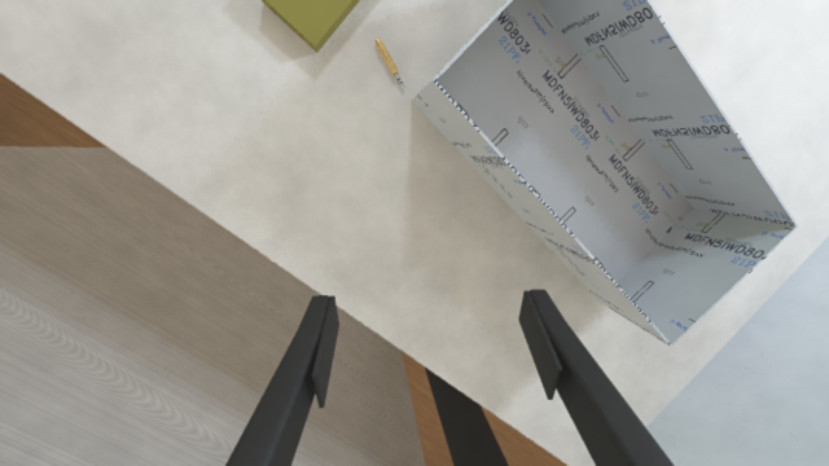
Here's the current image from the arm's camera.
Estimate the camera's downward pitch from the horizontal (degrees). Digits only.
75

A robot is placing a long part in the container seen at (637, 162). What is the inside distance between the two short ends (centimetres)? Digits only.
30.4

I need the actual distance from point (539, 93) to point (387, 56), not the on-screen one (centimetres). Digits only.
15.2

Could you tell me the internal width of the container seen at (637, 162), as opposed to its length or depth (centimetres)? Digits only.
14.6

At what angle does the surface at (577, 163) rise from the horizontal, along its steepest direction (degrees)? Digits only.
0

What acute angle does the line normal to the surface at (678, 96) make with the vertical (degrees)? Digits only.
90

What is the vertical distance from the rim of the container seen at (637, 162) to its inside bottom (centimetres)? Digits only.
10.2

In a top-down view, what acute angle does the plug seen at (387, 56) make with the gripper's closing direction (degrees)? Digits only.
60

